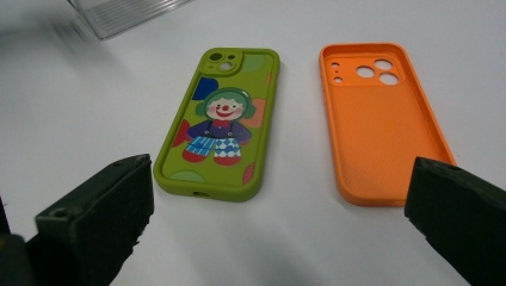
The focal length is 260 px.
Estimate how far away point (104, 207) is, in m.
0.063
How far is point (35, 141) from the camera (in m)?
0.224
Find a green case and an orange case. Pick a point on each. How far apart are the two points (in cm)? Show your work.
Green case: pixel (209, 162), depth ≈ 17.9 cm
Orange case: pixel (383, 128), depth ≈ 19.4 cm
Difference in the image plane ≈ 13.0 cm
Depth difference = 19.4 - 17.9 = 1.5 cm
Straight-line distance = √(difference in the image plane² + depth difference²) = √(13.0² + 1.5²) = 13.1 cm
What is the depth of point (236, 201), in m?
0.172
